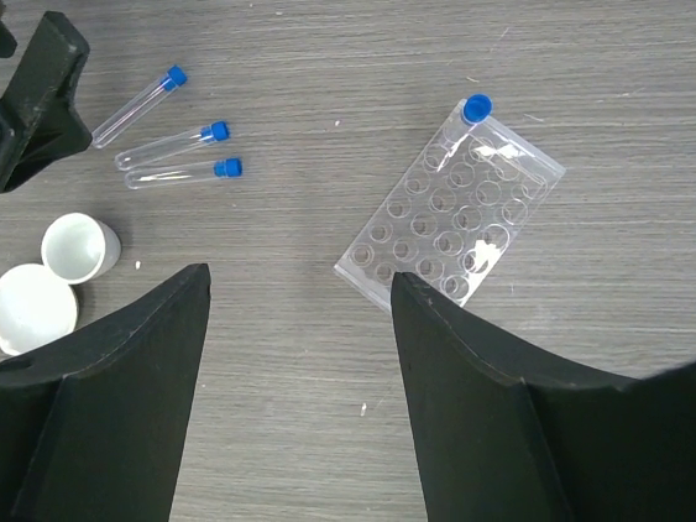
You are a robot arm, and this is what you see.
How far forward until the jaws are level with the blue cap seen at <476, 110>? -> 118 millimeters
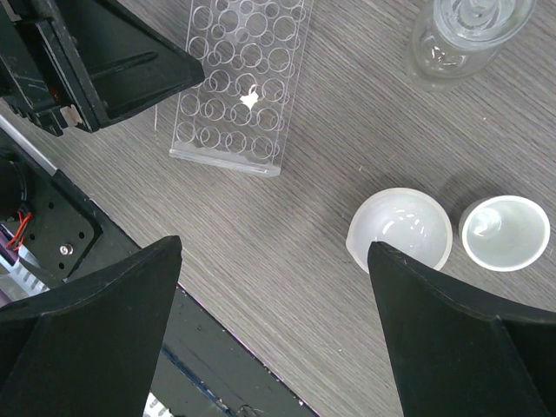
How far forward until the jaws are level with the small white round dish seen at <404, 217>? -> 59 millimeters
